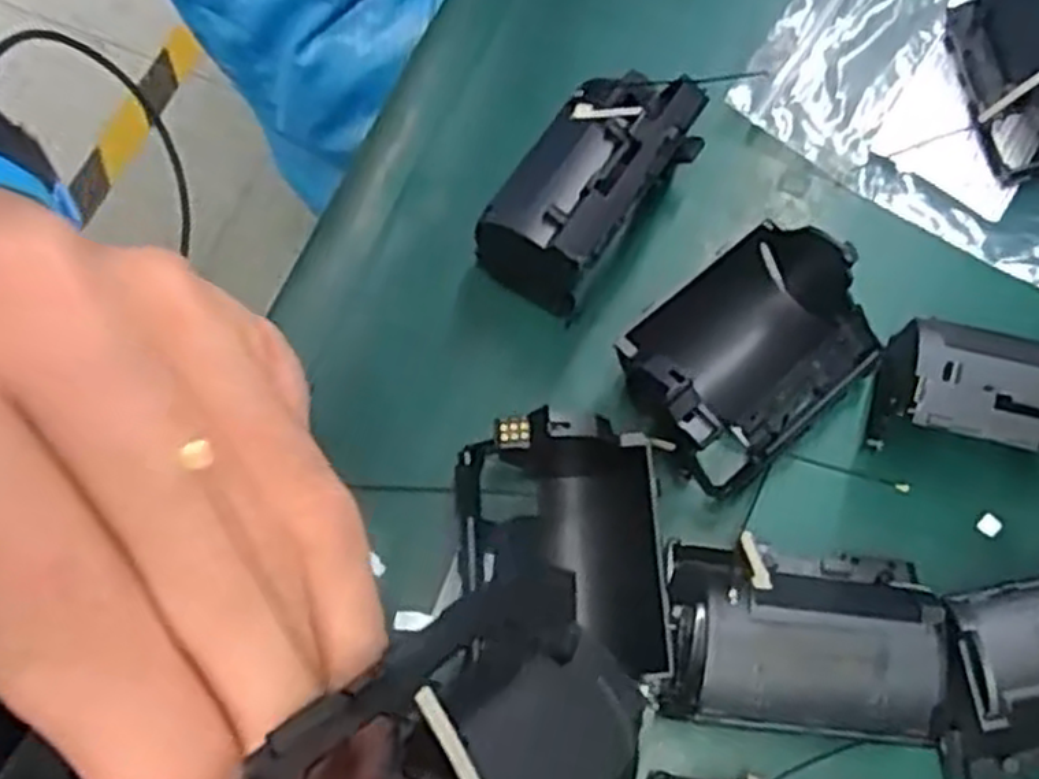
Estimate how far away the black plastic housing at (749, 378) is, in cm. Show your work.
Opposite edges: (649, 435), (850, 249)
True size ≈ 7.9 cm
Size in the image = sqrt((850 - 649)^2 + (435 - 249)^2) = 274 px
Focal length ≈ 970 px
Distance = focal length * true size / size in the image = 970 * 7.9 / 274 = 28.0 cm
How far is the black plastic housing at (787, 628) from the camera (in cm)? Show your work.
Opposite edges: (668, 625), (949, 657)
True size ≈ 7.4 cm
Size in the image = sqrt((949 - 668)^2 + (657 - 625)^2) = 283 px
Distance = focal length * true size / size in the image = 970 * 7.4 / 283 = 25.4 cm
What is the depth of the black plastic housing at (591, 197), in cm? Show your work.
Opposite edges: (685, 77), (518, 297)
True size ≈ 8.3 cm
Size in the image = sqrt((685 - 518)^2 + (297 - 77)^2) = 276 px
Distance = focal length * true size / size in the image = 970 * 8.3 / 276 = 29.2 cm
